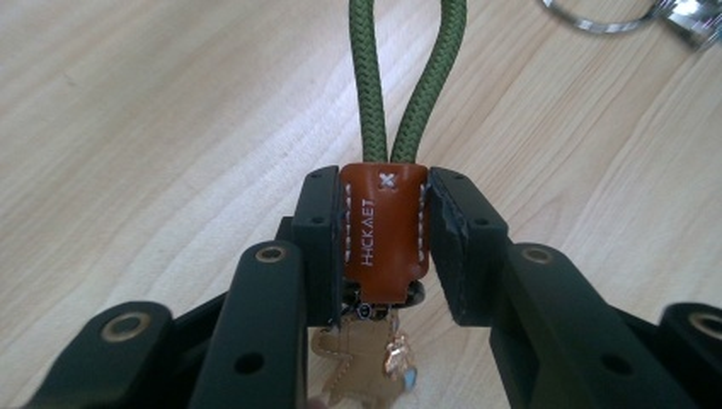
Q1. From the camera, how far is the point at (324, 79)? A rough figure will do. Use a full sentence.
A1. Looking through the camera, the point at (324, 79) is about 18 centimeters away.

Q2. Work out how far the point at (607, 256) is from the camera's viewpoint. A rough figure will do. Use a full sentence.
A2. Relative to the camera, the point at (607, 256) sits at a depth of 18 centimeters.

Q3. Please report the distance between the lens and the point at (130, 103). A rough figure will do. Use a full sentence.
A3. The depth at the point at (130, 103) is 17 centimeters.

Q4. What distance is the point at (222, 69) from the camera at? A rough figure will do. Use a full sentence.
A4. The range from the camera to the point at (222, 69) is 18 centimeters.

